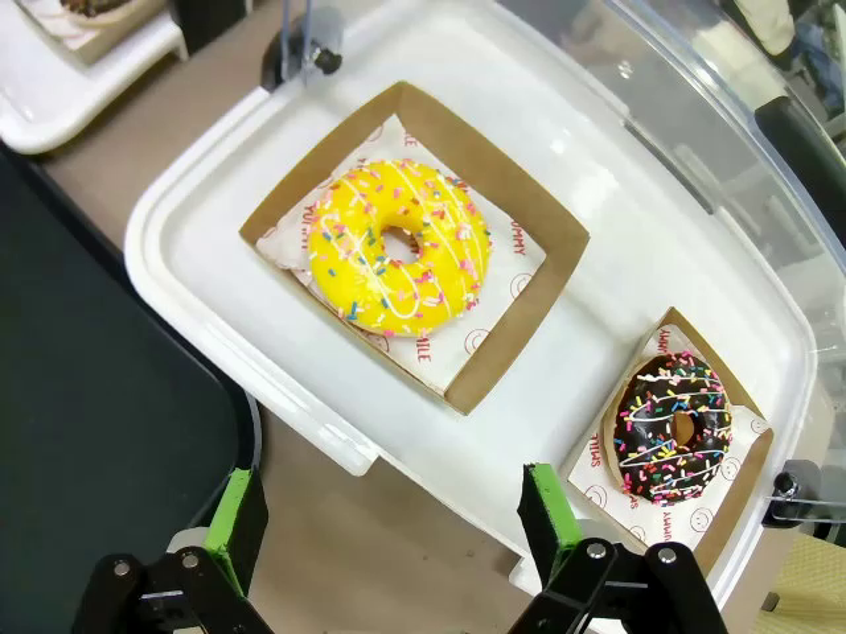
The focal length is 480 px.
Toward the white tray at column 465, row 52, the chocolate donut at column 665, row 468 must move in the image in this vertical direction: up.
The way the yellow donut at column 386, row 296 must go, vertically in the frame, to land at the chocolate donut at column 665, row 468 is down.
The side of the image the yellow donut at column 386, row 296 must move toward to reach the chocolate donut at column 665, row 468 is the right.
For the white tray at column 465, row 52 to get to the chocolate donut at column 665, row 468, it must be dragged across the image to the right.
